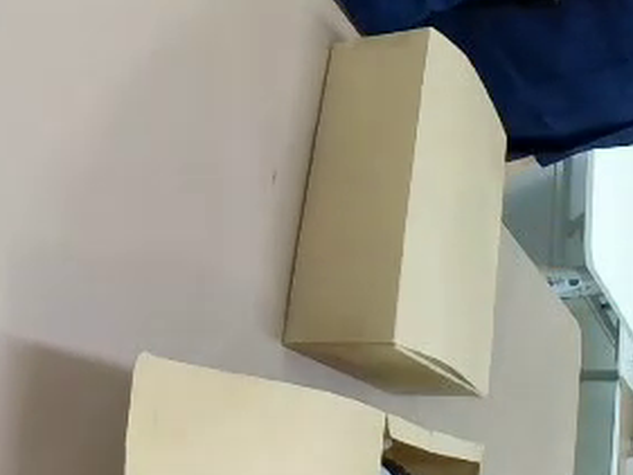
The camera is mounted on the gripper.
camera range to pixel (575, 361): 1219 millimetres
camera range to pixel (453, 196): 597 millimetres
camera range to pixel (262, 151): 554 millimetres
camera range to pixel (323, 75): 622 millimetres
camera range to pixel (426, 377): 611 millimetres
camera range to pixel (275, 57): 572 millimetres
